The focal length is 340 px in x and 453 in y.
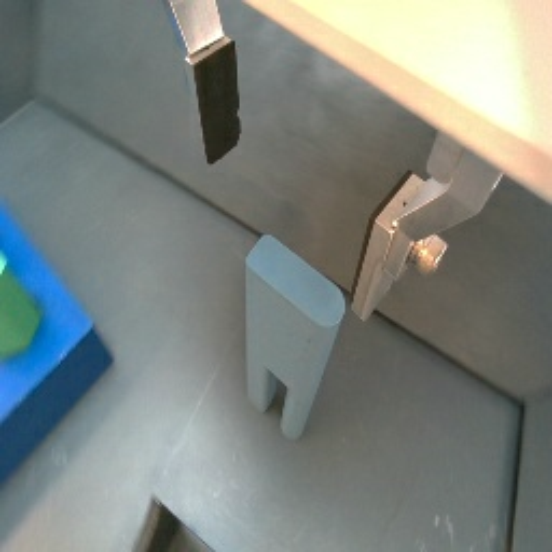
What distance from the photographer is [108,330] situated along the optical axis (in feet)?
1.038

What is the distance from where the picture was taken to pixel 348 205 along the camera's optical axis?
1.079 ft

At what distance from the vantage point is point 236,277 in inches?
13.76

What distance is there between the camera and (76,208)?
14.93 inches

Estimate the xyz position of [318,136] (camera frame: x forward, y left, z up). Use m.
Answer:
(0.331, -0.048, 0.103)

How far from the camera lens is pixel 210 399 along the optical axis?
0.293 meters

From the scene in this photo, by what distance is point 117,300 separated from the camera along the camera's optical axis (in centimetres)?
33.0

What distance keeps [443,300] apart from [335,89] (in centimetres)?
18.0

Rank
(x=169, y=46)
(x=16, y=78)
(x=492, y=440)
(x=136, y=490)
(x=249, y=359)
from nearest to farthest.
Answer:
(x=249, y=359) → (x=136, y=490) → (x=492, y=440) → (x=169, y=46) → (x=16, y=78)

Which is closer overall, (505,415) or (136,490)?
(136,490)

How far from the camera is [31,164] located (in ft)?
1.332

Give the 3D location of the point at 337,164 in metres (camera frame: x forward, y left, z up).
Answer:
(0.328, -0.066, 0.081)

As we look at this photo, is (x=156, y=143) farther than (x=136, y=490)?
Yes

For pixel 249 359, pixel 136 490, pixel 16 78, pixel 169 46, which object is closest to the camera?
pixel 249 359

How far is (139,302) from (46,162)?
0.206 m

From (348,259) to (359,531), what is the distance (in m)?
0.178

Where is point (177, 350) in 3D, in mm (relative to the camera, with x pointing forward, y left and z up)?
(311, 85, -52)

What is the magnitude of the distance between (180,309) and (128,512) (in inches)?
5.34

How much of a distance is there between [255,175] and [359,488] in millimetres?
243

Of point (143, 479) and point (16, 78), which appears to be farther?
point (16, 78)

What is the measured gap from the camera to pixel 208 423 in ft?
0.932

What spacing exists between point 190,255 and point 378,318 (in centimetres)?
20.0

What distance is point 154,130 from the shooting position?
39.8cm
